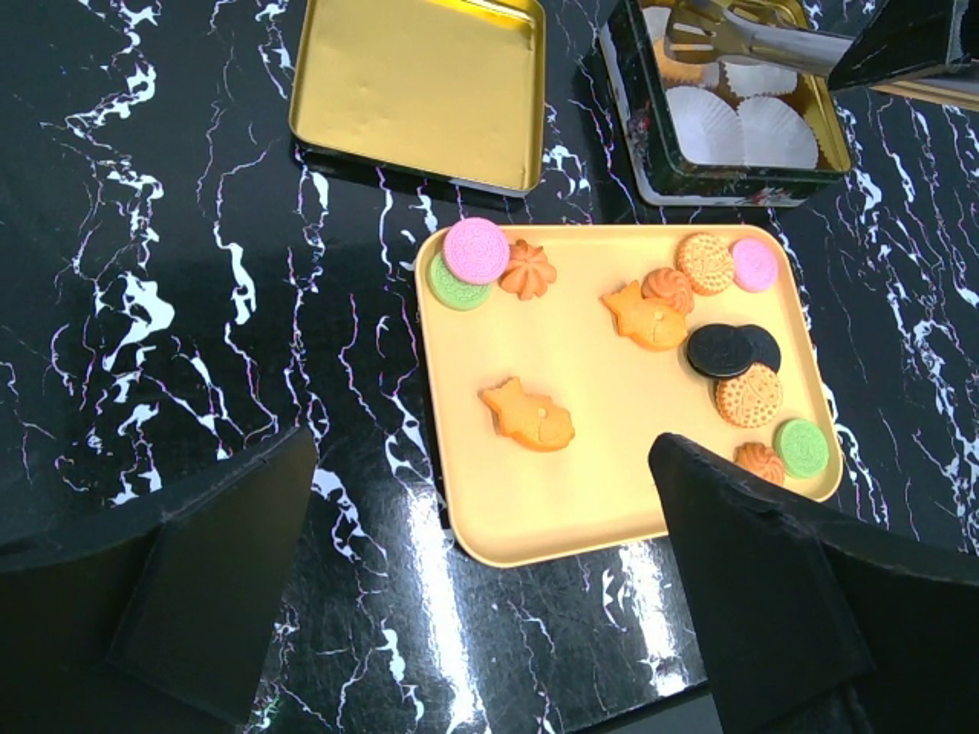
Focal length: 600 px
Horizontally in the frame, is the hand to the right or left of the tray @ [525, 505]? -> Left.
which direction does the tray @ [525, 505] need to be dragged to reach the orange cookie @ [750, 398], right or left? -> Right.
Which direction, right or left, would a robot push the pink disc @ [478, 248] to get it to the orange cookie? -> Right.
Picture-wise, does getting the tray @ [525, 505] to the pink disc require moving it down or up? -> Up.
